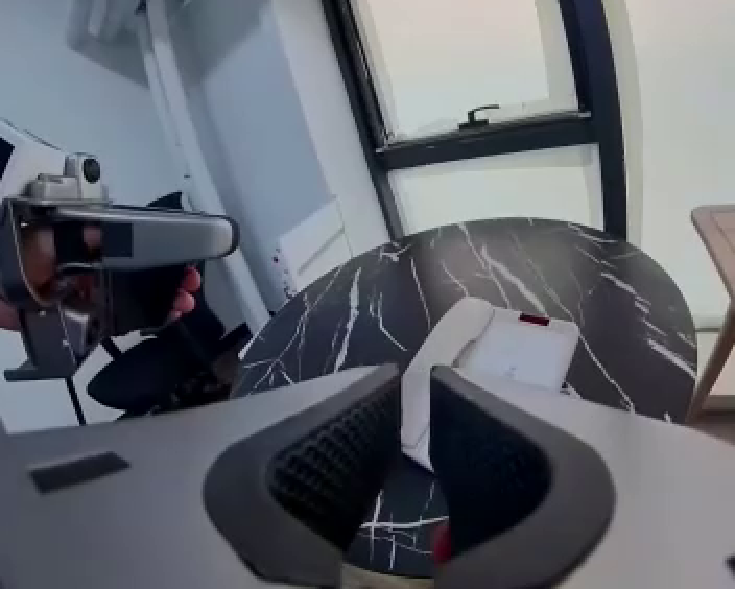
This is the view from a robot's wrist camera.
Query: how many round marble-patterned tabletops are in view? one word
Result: One
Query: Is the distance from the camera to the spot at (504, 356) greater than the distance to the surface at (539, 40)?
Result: No
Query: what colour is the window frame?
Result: Black
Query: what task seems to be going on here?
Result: Picking up or handling a white pouch-like item
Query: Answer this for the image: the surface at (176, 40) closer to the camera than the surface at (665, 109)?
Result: No
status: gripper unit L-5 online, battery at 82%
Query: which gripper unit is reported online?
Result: The gripper unit online is L-5.
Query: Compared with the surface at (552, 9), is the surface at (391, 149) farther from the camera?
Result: Yes
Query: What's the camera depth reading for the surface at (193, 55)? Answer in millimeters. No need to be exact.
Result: 1247 millimeters
